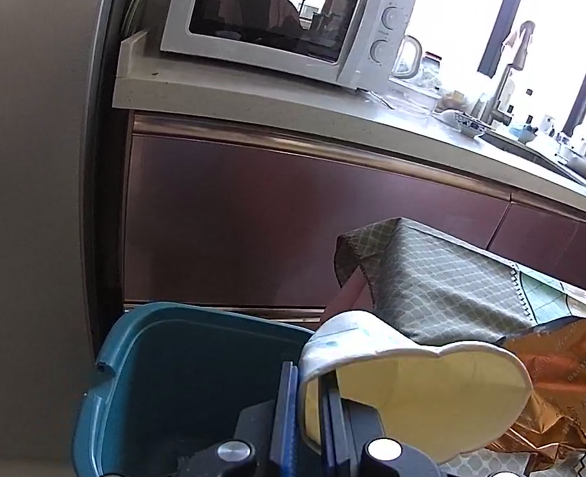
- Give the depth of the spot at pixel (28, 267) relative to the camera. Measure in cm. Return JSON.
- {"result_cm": 43.5}
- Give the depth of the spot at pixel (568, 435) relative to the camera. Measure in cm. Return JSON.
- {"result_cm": 15.2}
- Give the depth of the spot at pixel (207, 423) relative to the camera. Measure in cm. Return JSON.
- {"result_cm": 37.9}
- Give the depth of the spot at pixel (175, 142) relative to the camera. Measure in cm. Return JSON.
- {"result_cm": 50.4}
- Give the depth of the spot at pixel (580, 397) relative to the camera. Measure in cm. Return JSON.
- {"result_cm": 15.3}
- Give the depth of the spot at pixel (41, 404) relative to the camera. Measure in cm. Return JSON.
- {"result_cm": 57.5}
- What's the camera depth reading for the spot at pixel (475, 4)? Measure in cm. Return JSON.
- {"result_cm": 115.6}
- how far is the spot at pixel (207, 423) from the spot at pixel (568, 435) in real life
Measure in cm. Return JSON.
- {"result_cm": 34.1}
